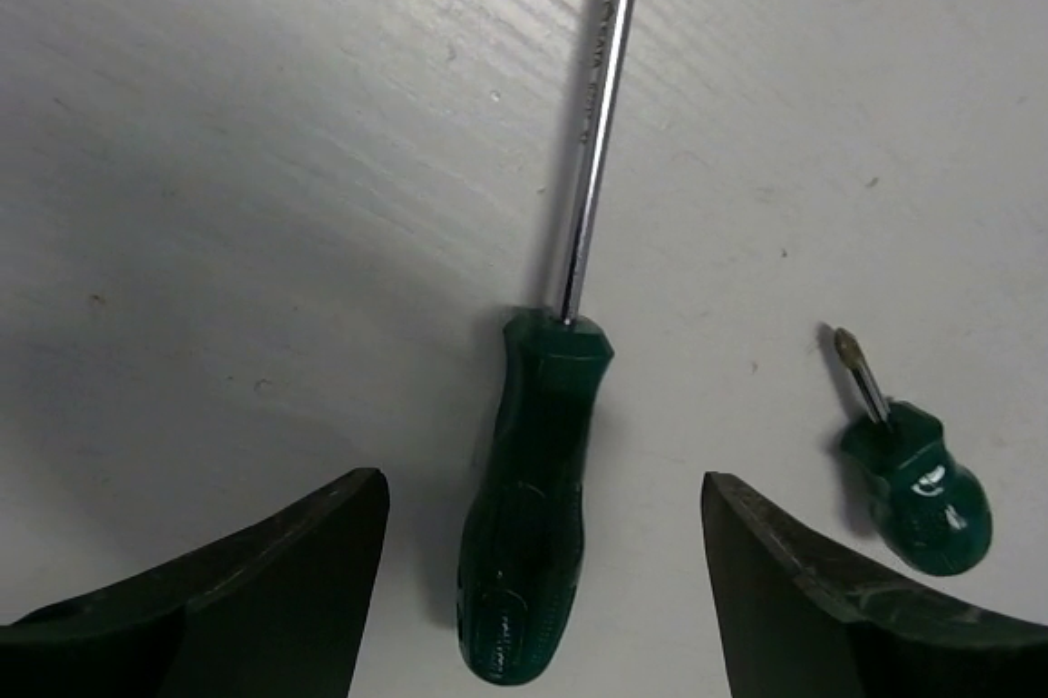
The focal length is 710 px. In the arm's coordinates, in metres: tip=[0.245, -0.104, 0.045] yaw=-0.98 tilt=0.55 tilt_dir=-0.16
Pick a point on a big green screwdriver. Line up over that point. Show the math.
Big green screwdriver: at (544, 455)
Going straight down, the gripper lands at: (524, 461)
Error right in the picture ≈ 0.005 m
Error up in the picture ≈ 0.000 m
Picture right, in the arm's axes = (cos(yaw), sin(yaw)) = (cos(-0.98), sin(-0.98)) = (0.557, -0.830)
Picture up, in the arm's axes = (-sin(yaw), cos(yaw)) = (0.830, 0.557)
Move = error right × picture right + error up × picture up = 0.005 × (0.557, -0.830) + 0.000 × (0.830, 0.557) = (0.003, -0.004) m
Target = tip + move = (0.245, -0.104) + (0.003, -0.004) = (0.248, -0.108) m
Distance to move = √(0.003² + (-0.004)²) = 0.005 m
Lined up to begin with (within 0.02 m)? 0.005 < 0.02, so yes
